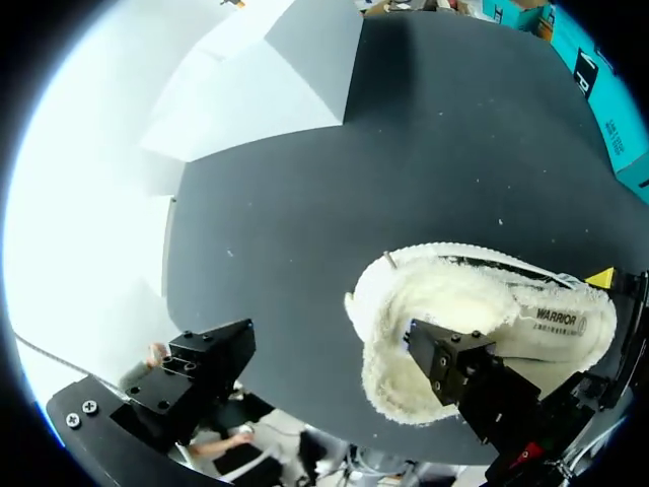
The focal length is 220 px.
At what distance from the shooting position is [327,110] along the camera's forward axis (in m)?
0.19

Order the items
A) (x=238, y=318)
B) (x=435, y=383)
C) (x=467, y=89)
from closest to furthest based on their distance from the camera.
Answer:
(x=435, y=383), (x=467, y=89), (x=238, y=318)

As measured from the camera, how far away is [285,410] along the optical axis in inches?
9.07

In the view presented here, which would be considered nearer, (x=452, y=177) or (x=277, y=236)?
(x=452, y=177)

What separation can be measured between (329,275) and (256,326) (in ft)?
0.42

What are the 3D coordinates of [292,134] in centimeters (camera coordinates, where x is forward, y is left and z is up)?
(24.5, 4.9, 14.8)

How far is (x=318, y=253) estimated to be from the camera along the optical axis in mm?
219

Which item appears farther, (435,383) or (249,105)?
(249,105)

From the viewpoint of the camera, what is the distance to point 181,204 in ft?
1.23

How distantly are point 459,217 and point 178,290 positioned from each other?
491 millimetres

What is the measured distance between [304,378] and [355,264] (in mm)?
150

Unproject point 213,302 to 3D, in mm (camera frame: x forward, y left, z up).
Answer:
(300, 188, -85)

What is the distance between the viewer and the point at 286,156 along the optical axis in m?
0.25

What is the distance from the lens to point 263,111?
0.20 metres

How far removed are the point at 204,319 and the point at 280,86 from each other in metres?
0.36

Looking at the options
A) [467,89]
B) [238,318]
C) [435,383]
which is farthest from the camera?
[238,318]

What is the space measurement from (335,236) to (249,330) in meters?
0.13

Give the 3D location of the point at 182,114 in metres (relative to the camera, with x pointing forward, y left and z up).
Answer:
(0.180, 0.187, 0.171)

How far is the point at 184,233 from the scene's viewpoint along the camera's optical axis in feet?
1.17

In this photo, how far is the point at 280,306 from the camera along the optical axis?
0.24m

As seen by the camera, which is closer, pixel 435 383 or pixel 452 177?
pixel 435 383

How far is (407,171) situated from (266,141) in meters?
0.20

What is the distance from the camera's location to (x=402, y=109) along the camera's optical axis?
0.19 meters
